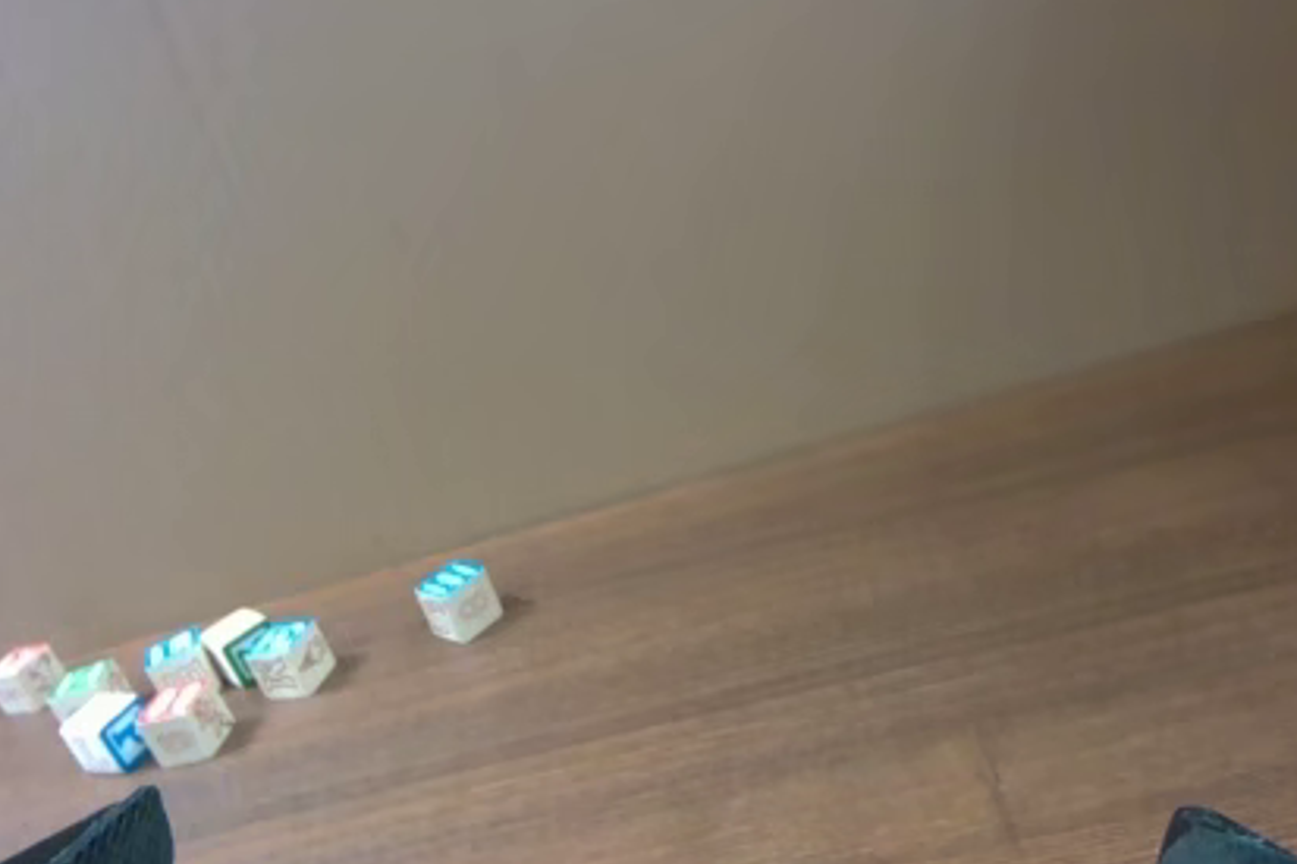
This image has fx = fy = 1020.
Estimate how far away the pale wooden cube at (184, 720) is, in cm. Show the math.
Real size ~ 3.8 cm
Edges: (170, 692), (203, 759)
Size in pixels = sqrt((203 - 170)**2 + (759 - 692)**2) = 75 px
Distance = focal length * real size / size in pixels = 1020 * 3.8 / 75 = 51.7 cm
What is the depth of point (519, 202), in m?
0.56
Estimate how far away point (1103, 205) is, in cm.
56.9
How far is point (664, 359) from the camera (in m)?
0.60
